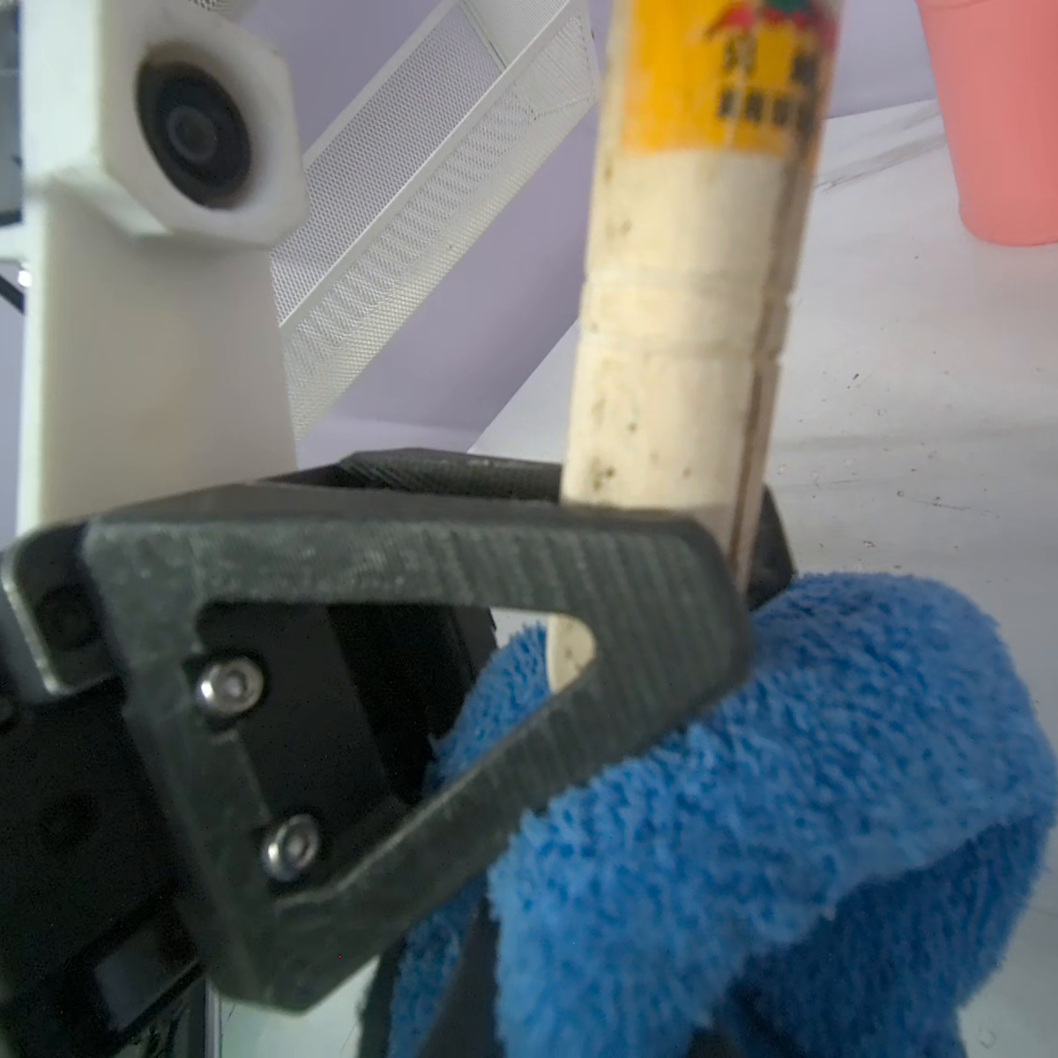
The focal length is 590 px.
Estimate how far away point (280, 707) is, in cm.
7.5
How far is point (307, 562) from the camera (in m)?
0.07
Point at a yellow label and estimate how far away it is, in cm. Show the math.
Location: (728, 75)
Edge pixels: (625, 71), (828, 80)
Size in the image = sqrt((828 - 625)^2 + (80 - 71)^2) = 203 px
Actual size: about 1.9 cm
Distance = focal length * actual size / size in the image = 590 * 1.9 / 203 = 5.5 cm
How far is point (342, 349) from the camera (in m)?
0.38
